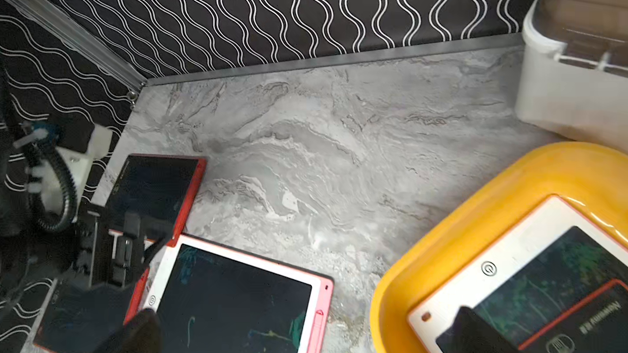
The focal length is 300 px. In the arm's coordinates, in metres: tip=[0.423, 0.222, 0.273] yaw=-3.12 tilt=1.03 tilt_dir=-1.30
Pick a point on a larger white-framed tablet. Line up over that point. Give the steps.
Larger white-framed tablet: at (537, 234)
Spot straight below the gripper: (403, 337)
Gap right in the image ≈ 0.136 m
Gap up in the image ≈ 0.084 m
Image right, in the arm's axes = (cos(yaw), sin(yaw)) = (cos(-3.12), sin(-3.12)) = (-1.000, -0.022)
Image up, in the arm's axes = (-sin(yaw), cos(yaw)) = (0.022, -1.000)
Move = gap right × image right + gap up × image up = 0.136 × (-1.000, -0.022) + 0.084 × (0.022, -1.000) = (-0.134, -0.087) m
Target = tip + move = (0.423, 0.222) + (-0.134, -0.087) = (0.289, 0.135) m
Length of the move = √((-0.134)² + (-0.087)²) = 0.160 m
Lined up before the move (within 0.02 m)? 0.160 ≥ 0.02, so no
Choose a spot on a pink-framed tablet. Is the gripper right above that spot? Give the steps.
Pink-framed tablet: at (242, 309)
Spot straight below the gripper: (403, 337)
Gap right in the image ≈ -0.201 m
Gap up in the image ≈ 0.030 m
Image right, in the arm's axes = (cos(yaw), sin(yaw)) = (cos(-3.12), sin(-3.12)) = (-1.000, -0.022)
Image up, in the arm's axes = (-sin(yaw), cos(yaw)) = (0.022, -1.000)
Move = gap right × image right + gap up × image up = -0.201 × (-1.000, -0.022) + 0.030 × (0.022, -1.000) = (0.202, -0.026) m
Target = tip + move = (0.423, 0.222) + (0.202, -0.026) = (0.625, 0.196) m
Length of the move = √(0.202² + (-0.026)²) = 0.204 m
Lined up (within 0.02 m)? 0.204 ≥ 0.02, so no
